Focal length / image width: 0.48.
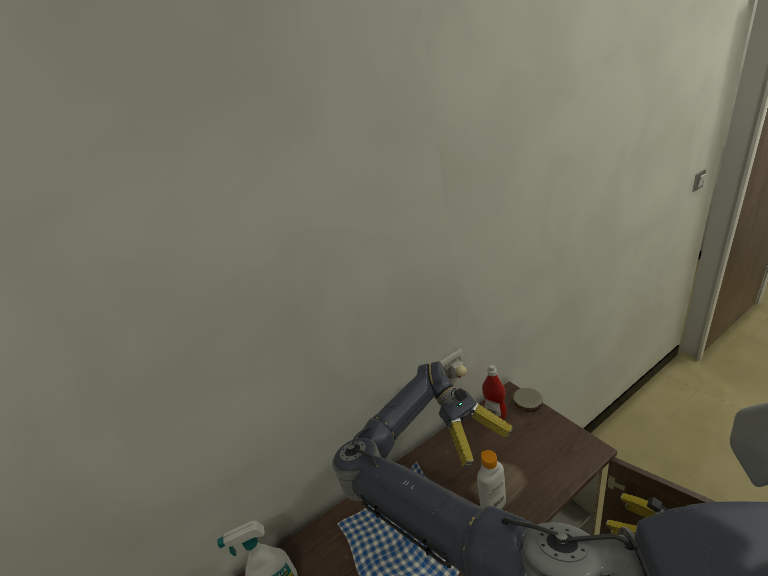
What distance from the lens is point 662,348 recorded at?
2.314m

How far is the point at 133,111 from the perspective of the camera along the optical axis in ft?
2.074

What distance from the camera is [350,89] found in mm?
812

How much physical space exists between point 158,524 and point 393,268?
83.6cm

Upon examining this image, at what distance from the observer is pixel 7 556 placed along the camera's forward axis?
744 mm

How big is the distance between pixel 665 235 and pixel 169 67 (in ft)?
6.921

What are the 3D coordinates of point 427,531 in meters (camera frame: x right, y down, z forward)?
(0.072, 0.400, 0.624)

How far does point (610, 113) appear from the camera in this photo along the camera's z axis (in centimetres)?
131.4

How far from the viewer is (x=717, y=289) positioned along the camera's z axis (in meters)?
2.143

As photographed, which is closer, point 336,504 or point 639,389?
point 336,504

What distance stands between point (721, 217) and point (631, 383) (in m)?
1.015

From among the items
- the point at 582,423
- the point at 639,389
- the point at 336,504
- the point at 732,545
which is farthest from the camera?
the point at 639,389

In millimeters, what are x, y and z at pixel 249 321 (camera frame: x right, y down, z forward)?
(-303, 76, 856)

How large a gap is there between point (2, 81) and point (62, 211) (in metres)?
0.189

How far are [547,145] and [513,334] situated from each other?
66.4cm

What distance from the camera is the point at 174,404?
0.825 meters

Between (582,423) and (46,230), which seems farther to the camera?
(582,423)

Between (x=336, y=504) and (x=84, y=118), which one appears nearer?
(x=84, y=118)

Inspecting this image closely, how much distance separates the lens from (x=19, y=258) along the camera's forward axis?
2.016 feet

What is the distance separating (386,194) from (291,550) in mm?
1031

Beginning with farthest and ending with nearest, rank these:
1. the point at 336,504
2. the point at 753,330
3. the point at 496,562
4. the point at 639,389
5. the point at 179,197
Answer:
1. the point at 753,330
2. the point at 639,389
3. the point at 336,504
4. the point at 179,197
5. the point at 496,562

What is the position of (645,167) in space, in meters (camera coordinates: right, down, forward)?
(1.066, -0.491, 1.548)

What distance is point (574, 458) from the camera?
1.162 meters
